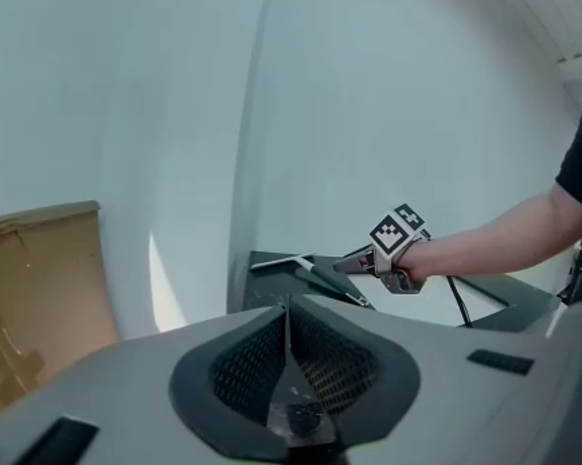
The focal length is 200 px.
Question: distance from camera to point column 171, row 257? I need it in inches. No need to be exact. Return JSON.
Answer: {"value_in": 15}

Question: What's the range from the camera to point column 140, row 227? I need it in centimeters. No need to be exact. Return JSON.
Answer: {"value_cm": 36}

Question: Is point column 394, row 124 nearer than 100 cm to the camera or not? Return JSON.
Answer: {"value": true}

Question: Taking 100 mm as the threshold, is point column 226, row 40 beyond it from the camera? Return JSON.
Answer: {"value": true}

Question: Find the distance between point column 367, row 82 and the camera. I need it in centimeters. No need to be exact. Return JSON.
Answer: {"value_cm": 52}

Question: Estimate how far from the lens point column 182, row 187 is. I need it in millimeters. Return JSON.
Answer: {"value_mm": 355}

